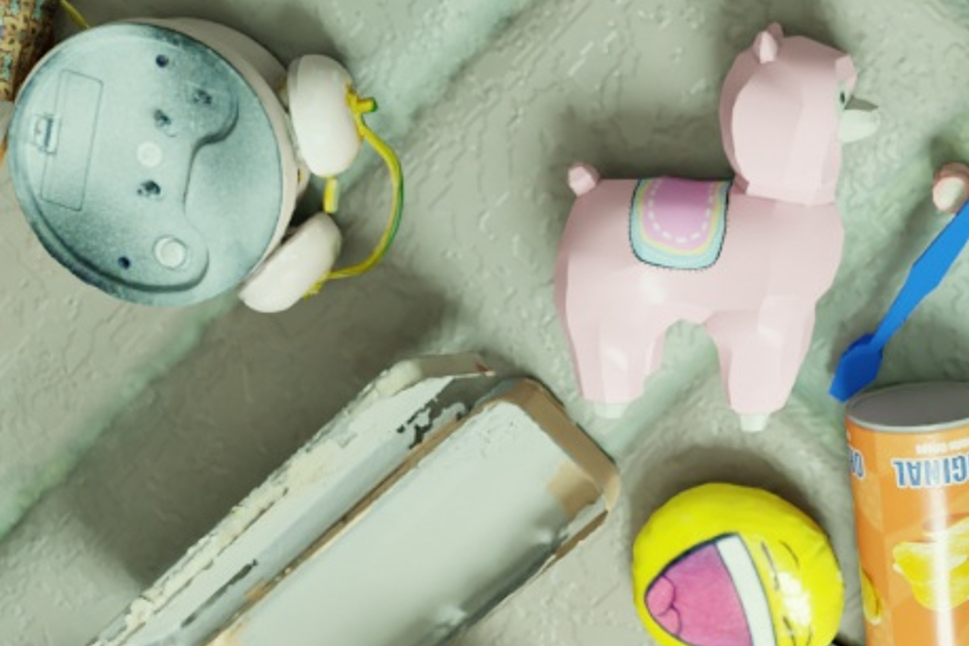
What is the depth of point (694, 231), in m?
0.735
